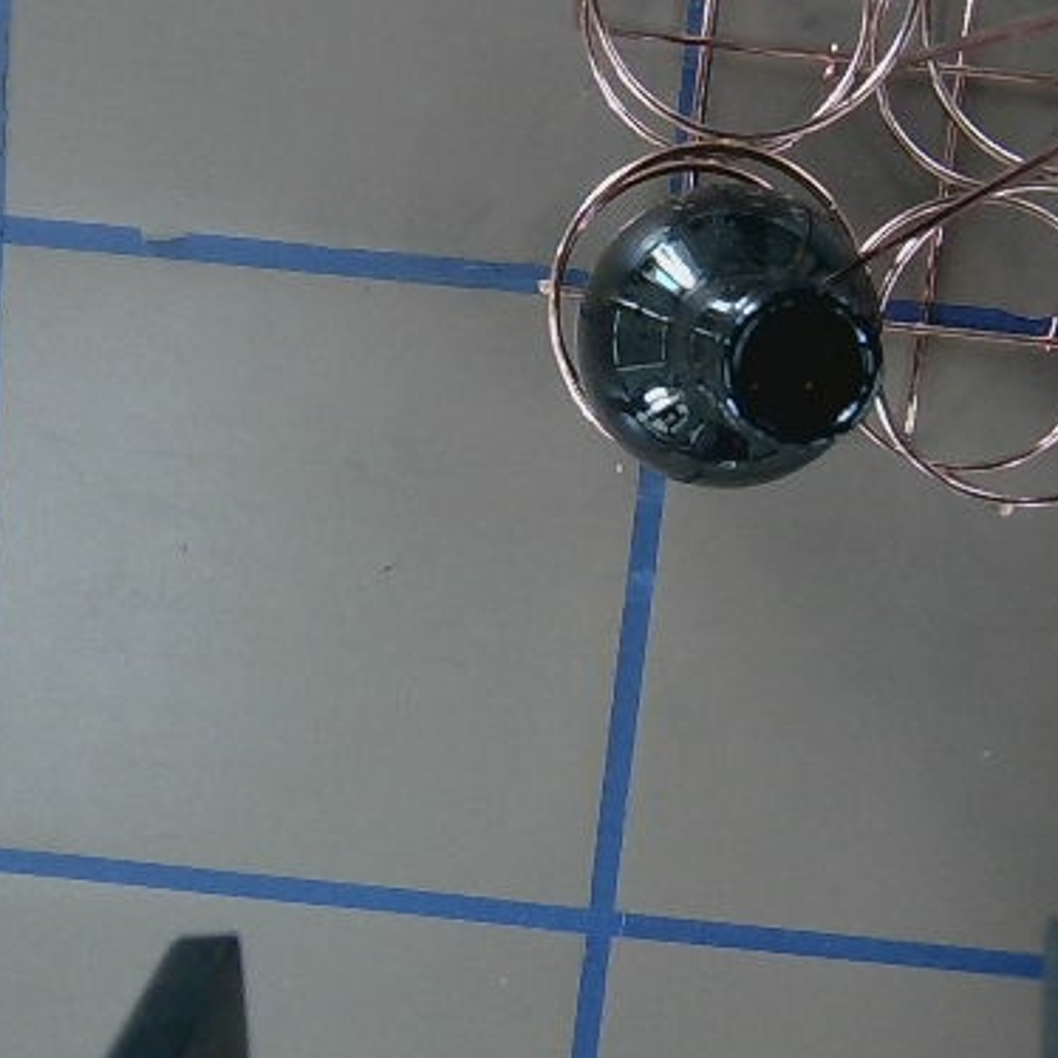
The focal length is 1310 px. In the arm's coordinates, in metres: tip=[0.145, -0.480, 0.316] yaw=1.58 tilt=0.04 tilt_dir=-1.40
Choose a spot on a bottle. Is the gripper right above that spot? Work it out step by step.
Bottle: pixel (731, 329)
Spot straight below the gripper: (609, 544)
Offset right in the picture ≈ 0.018 m
Offset up in the picture ≈ 0.076 m
Picture right, in the arm's axes = (cos(yaw), sin(yaw)) = (cos(1.58), sin(1.58)) = (-0.009, 1.000)
Picture up, in the arm's axes = (-sin(yaw), cos(yaw)) = (-1.000, -0.009)
Move = offset right × picture right + offset up × picture up = 0.018 × (-0.009, 1.000) + 0.076 × (-1.000, -0.009) = (-0.076, 0.017) m
Goal = tip + move = (0.145, -0.480) + (-0.076, 0.017) = (0.069, -0.463) m
Distance to move = √((-0.076)² + 0.017²) = 0.078 m
Lined up (within 0.02 m)? 0.078 ≥ 0.02, so no
